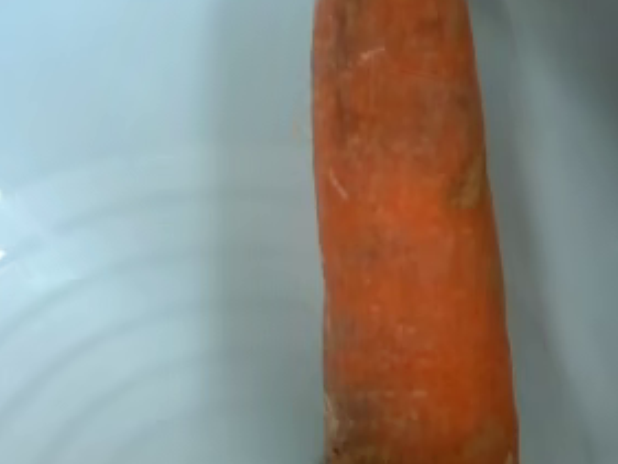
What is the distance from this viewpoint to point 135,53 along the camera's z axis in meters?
0.09

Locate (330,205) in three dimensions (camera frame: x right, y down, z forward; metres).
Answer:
(0.003, -0.003, 0.082)

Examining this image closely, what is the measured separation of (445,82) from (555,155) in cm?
2.4

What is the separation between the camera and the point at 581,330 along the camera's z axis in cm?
9.8

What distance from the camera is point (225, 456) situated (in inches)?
3.92

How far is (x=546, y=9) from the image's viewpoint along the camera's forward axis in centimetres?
8.7

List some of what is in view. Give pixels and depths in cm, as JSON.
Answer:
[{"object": "large round pale blue plate", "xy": [64, 297], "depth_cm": 9.4}]

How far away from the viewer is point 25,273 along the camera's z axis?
9.3 centimetres

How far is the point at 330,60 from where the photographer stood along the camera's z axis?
0.08 meters

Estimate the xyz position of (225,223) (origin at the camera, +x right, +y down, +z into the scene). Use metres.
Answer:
(-0.010, -0.001, 0.093)

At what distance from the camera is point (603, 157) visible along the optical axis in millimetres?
93

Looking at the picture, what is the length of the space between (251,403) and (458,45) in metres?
0.05

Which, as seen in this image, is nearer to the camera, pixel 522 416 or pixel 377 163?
pixel 377 163

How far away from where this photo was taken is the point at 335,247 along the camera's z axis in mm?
82

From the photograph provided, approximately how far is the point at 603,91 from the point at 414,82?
0.098 ft
